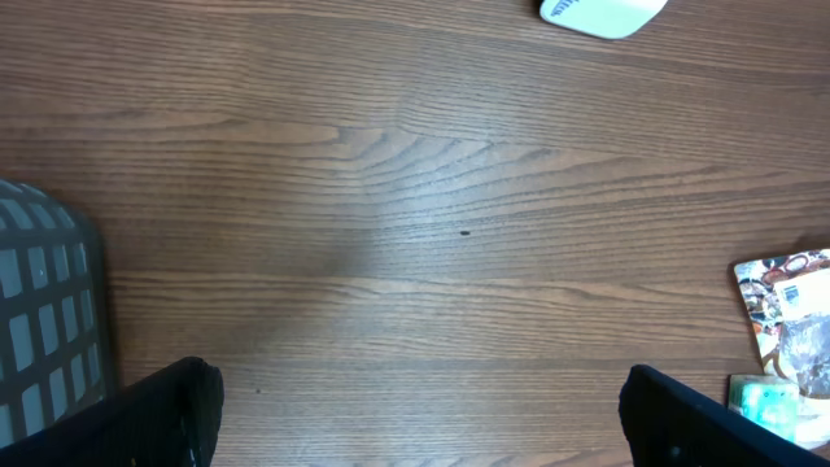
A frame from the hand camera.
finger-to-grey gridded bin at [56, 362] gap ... 24.4 cm
